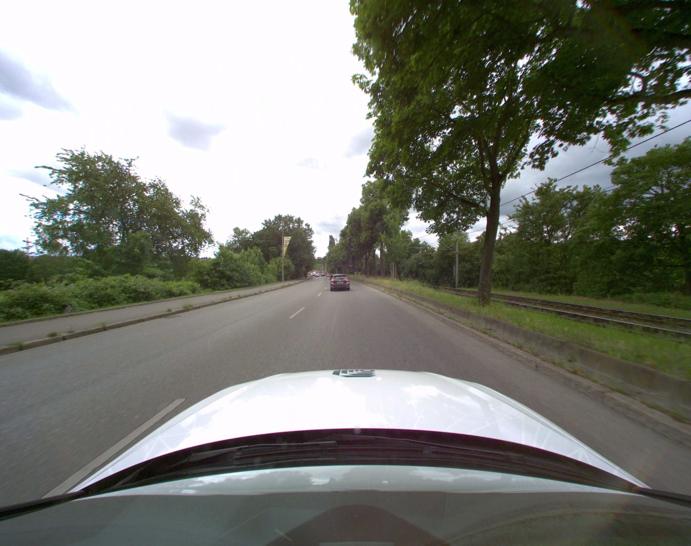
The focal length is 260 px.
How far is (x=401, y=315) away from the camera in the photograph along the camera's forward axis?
29.9ft

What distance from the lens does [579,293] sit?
21.7 metres

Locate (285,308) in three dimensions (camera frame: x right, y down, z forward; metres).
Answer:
(-2.91, 1.64, 11.59)

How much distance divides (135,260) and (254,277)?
1070cm

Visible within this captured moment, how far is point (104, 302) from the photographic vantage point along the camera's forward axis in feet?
37.1

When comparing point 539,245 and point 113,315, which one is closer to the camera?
point 113,315

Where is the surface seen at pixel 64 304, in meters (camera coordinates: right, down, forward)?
(-10.48, 1.18, 9.48)

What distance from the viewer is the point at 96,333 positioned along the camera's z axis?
7.09m

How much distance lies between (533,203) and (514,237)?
3.61 m

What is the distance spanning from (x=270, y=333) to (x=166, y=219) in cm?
3017

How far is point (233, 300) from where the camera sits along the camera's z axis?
1560 centimetres

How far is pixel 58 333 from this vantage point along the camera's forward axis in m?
6.35

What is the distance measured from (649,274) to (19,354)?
34450 mm

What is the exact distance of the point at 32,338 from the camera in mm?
5998

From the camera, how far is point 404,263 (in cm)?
6775

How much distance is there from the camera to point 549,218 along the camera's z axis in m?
23.3

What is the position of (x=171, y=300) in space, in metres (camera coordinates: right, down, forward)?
(-9.61, 1.53, 13.87)

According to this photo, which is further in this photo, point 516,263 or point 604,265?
point 516,263

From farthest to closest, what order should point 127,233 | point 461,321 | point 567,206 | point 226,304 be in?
point 127,233 → point 567,206 → point 226,304 → point 461,321

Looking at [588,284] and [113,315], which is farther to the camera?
[588,284]

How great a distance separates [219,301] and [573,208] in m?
29.5

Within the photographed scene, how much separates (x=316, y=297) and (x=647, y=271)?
21.7 metres

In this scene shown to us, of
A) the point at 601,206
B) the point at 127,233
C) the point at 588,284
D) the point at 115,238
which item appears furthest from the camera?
the point at 127,233
